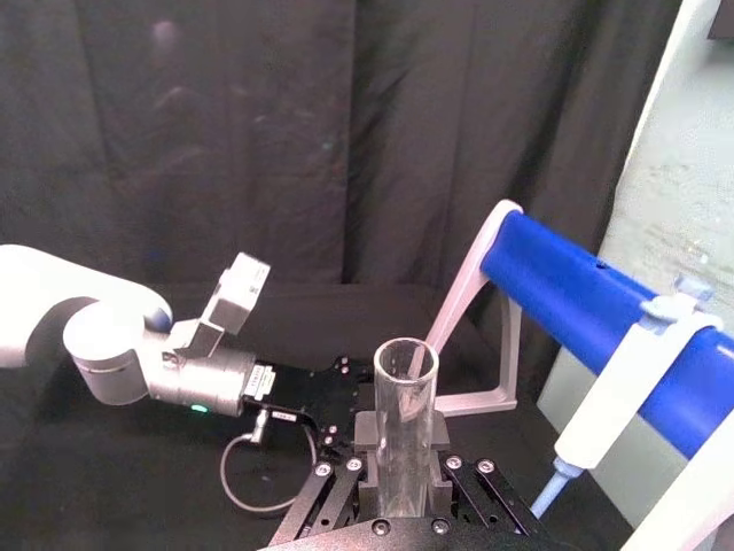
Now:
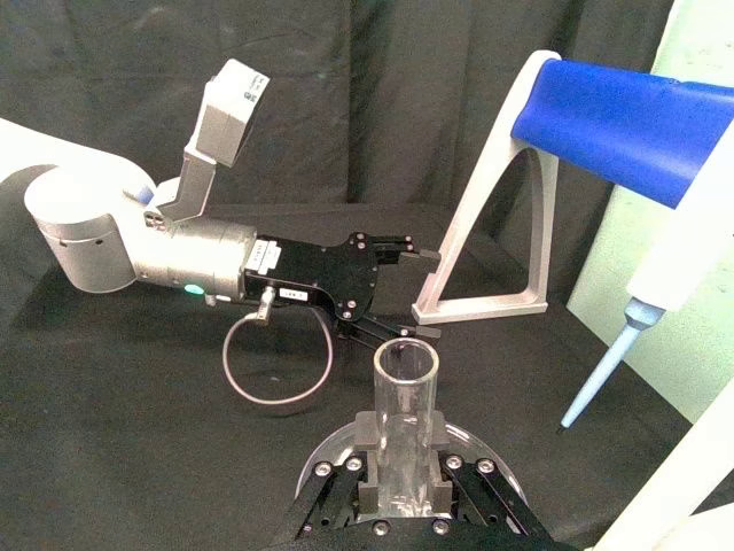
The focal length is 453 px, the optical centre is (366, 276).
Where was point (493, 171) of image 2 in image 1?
[464, 297]
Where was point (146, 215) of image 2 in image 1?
[163, 353]
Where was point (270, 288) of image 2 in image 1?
[264, 411]
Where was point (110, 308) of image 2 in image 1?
hidden
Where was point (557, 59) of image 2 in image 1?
[519, 211]
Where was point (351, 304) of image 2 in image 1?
[332, 429]
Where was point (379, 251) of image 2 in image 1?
[360, 374]
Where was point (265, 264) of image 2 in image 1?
[261, 390]
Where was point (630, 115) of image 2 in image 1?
[568, 284]
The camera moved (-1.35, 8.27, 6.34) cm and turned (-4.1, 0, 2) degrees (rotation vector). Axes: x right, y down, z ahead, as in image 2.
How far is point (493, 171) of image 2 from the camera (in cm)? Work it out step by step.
Same point in image 1: (464, 297)
Lens distortion: small
With the camera's turn undone = (464, 297) rotated by (4.1, 0, -2) degrees = (464, 261)
Disparity in y = 261 - 171 = 90 px
Pixels from centre = 261 - 276 = -15 px
Depth = (focal length × move down - pixels from centre × move ahead) / disparity = (453 × 8.27 - (-15) × 6.34) / 90 = (3746.31 - (-95.1)) / 90 = 3841.41 / 90 = 42.7 cm
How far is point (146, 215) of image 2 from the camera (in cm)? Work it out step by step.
Same point in image 1: (163, 353)
Lens distortion: small
With the camera's turn undone = (163, 353) rotated by (4.1, 0, -2) degrees = (167, 327)
Disparity in y = 327 - 215 = 112 px
Pixels from centre = 327 - 276 = 51 px
Depth = (focal length × move down - pixels from centre × move ahead) / disparity = (453 × 8.27 - 51 × 6.34) / 112 = (3746.31 - 323.34) / 112 = 3422.97 / 112 = 30.6 cm
